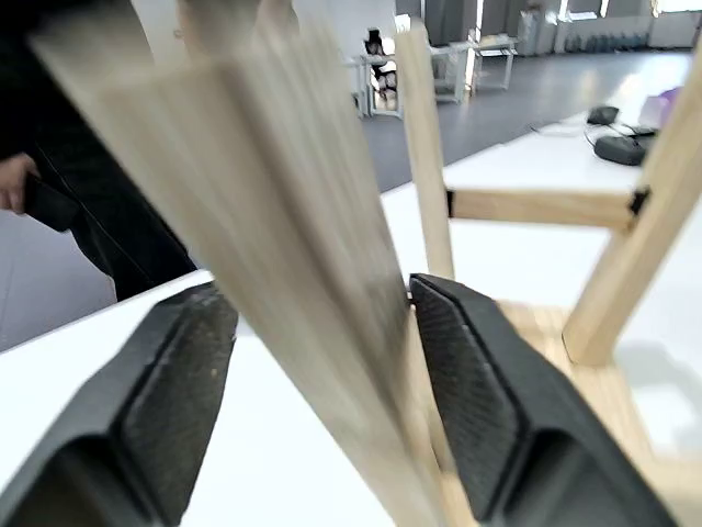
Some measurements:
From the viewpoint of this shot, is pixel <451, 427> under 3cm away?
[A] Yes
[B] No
B
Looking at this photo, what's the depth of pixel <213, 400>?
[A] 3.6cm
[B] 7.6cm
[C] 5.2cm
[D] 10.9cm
B
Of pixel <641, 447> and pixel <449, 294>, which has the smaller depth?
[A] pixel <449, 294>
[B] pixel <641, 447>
A
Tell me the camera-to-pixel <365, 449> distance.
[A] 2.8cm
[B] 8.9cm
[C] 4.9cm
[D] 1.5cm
B
